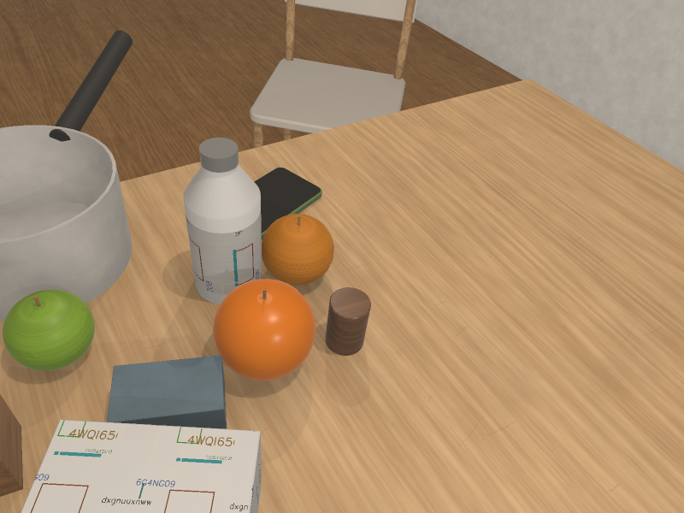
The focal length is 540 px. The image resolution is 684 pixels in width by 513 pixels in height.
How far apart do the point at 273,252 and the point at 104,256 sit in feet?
0.50

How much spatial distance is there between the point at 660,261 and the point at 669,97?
2.20m

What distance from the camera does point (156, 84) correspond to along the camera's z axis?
101.32 inches

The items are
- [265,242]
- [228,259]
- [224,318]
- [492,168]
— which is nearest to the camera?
[224,318]

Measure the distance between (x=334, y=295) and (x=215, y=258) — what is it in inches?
4.26

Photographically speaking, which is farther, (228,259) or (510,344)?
(510,344)

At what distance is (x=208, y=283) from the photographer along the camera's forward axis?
19.34 inches

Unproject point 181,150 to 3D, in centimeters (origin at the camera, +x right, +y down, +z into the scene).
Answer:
(-65.7, -43.6, 221.0)

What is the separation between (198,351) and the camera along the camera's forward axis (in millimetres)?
469

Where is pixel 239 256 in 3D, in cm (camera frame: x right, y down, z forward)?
(-8.9, 0.0, 47.0)

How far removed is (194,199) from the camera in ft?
1.43

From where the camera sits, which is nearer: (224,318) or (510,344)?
(224,318)

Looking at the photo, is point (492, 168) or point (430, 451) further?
point (492, 168)

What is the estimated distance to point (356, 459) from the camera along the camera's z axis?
16.26 inches

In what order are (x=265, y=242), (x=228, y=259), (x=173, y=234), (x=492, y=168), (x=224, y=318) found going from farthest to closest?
(x=492, y=168) > (x=173, y=234) > (x=265, y=242) > (x=228, y=259) > (x=224, y=318)

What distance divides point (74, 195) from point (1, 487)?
0.31 metres

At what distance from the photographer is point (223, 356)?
421 millimetres

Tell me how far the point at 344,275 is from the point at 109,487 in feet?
0.98

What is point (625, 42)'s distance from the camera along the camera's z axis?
245.9 centimetres

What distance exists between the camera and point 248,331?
15.93 inches

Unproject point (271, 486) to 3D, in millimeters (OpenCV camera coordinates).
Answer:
(-51, 167, 393)

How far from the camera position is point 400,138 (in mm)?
747

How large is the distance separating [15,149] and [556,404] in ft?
1.84
